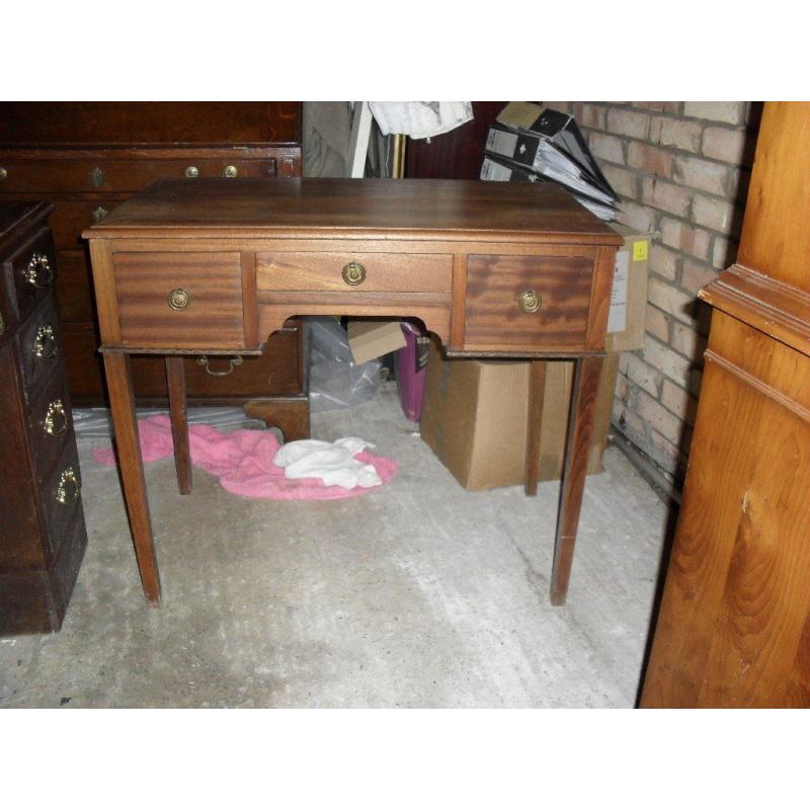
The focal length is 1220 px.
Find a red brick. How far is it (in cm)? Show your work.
Location: (702, 175)
Edge pixels: (673, 165), (729, 183)
Size in the image = sqrt((729 - 673)^2 + (183 - 165)^2) = 59 px
Physical size: about 12.8 cm
Distance = focal length * physical size / size in the image = 1220 * 12.8 / 59 = 264.7 cm
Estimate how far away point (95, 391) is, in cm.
298.2
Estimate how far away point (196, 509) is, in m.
2.77
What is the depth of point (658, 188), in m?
2.84
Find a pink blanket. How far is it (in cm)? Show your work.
Location: (241, 462)
Edge pixels: (95, 450), (390, 480)
Size in the image = sqrt((390 - 95)^2 + (480 - 450)^2) = 297 px
Physical size: about 71.4 cm
Distance = focal length * physical size / size in the image = 1220 * 71.4 / 297 = 293.3 cm
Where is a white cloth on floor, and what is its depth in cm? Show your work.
Location: (328, 462)
Edge pixels: (275, 454), (376, 470)
Size in the image = sqrt((376 - 275)^2 + (470 - 454)^2) = 102 px
Physical size: about 24.0 cm
Distance = focal length * physical size / size in the image = 1220 * 24.0 / 102 = 287.1 cm
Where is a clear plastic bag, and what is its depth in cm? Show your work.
Location: (336, 368)
Edge pixels: (315, 316), (352, 407)
Size in the image = sqrt((352 - 315)^2 + (407 - 316)^2) = 98 px
Physical size: about 26.2 cm
Distance = focal length * physical size / size in the image = 1220 * 26.2 / 98 = 326.2 cm
